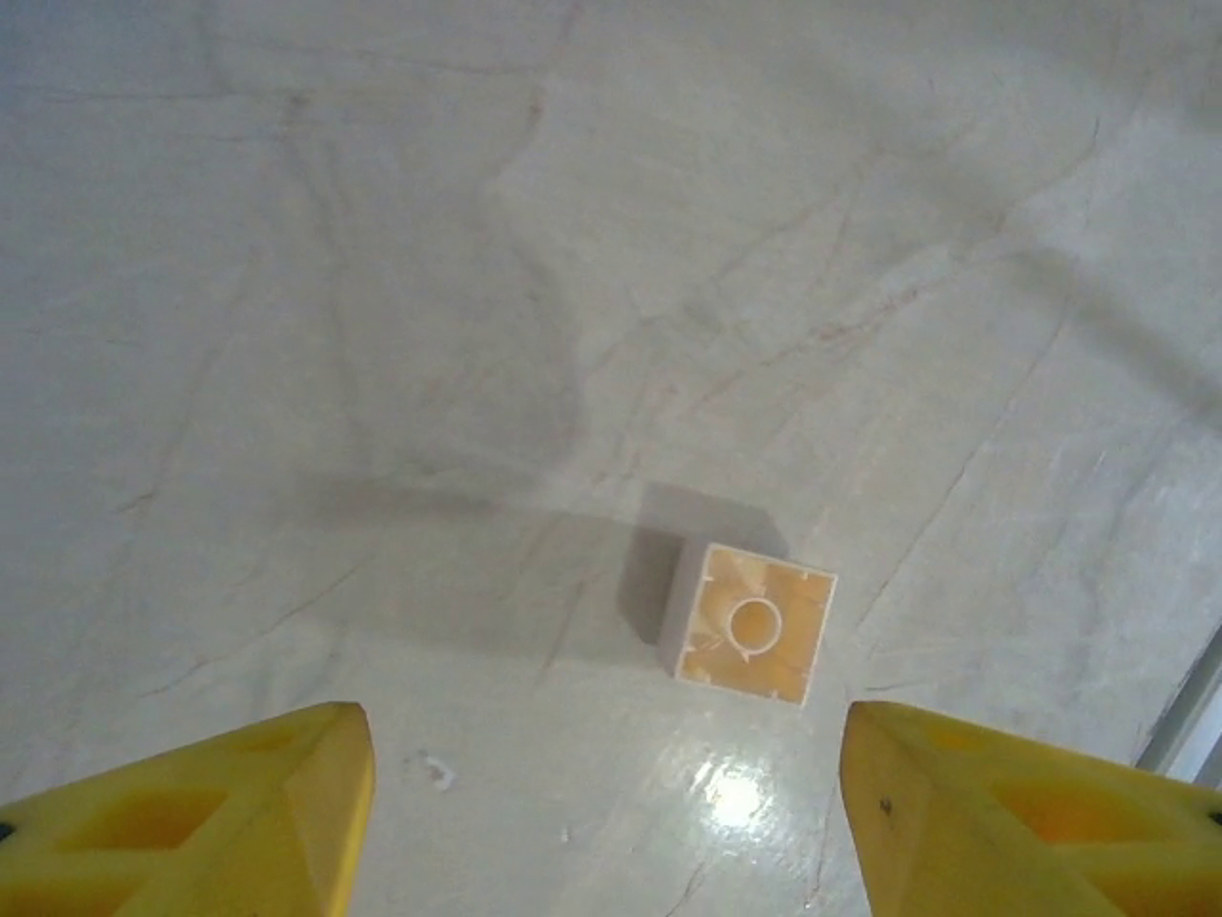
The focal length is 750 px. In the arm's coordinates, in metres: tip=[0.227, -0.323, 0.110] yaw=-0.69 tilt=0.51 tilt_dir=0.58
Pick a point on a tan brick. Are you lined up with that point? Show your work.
Tan brick: at (747, 623)
Spot straight below the gripper: (543, 618)
Gap right in the image ≈ 0.043 m
Gap up in the image ≈ 0.001 m
Image right, in the arm's axes = (cos(yaw), sin(yaw)) = (cos(-0.69), sin(-0.69)) = (0.771, -0.637)
Image up, in the arm's axes = (-sin(yaw), cos(yaw)) = (0.637, 0.771)
Move = gap right × image right + gap up × image up = 0.043 × (0.771, -0.637) + 0.001 × (0.637, 0.771) = (0.034, -0.027) m
Target = tip + move = (0.227, -0.323) + (0.034, -0.027) = (0.261, -0.350) m
Length of the move = √(0.034² + (-0.027)²) = 0.043 m
Lined up (within 0.02 m)? 0.043 ≥ 0.02, so no
